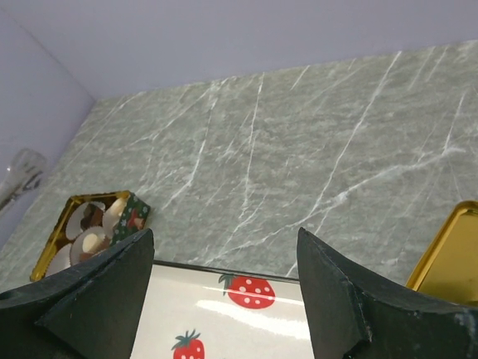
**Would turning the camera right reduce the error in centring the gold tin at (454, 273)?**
yes

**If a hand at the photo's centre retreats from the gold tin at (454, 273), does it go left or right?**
left

